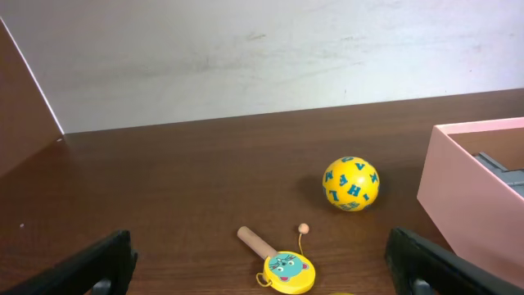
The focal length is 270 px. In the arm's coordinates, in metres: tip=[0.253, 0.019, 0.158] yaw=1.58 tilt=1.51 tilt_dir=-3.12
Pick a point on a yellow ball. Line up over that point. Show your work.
Yellow ball: at (350, 181)
Where the gripper would land: below the picture
Offset right in the picture ≈ 0.089 m
Offset up in the picture ≈ 0.187 m
Picture right, in the arm's axes = (cos(yaw), sin(yaw)) = (cos(1.58), sin(1.58)) = (-0.009, 1.000)
Picture up, in the arm's axes = (-sin(yaw), cos(yaw)) = (-1.000, -0.009)
Move = offset right · picture right + offset up · picture up = 0.089 · (-0.009, 1.000) + 0.187 · (-1.000, -0.009) = (-0.188, 0.087) m
Target = tip + move = (0.253, 0.019) + (-0.188, 0.087) = (0.065, 0.106) m
Length of the move = √((-0.188)² + 0.087²) = 0.207 m
Lined up to begin with (within 0.02 m)? 0.207 ≥ 0.02, so no
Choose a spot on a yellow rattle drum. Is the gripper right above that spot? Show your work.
Yellow rattle drum: at (288, 274)
Where the gripper would land: below the picture
Offset right in the picture ≈ 0.007 m
Offset up in the picture ≈ 0.093 m
Picture right, in the arm's axes = (cos(yaw), sin(yaw)) = (cos(1.58), sin(1.58)) = (-0.009, 1.000)
Picture up, in the arm's axes = (-sin(yaw), cos(yaw)) = (-1.000, -0.009)
Move = offset right · picture right + offset up · picture up = 0.007 · (-0.009, 1.000) + 0.093 · (-1.000, -0.009) = (-0.093, 0.006) m
Target = tip + move = (0.253, 0.019) + (-0.093, 0.006) = (0.160, 0.025) m
Length of the move = √((-0.093)² + 0.006²) = 0.093 m
Lined up (within 0.02 m)? 0.093 ≥ 0.02, so no
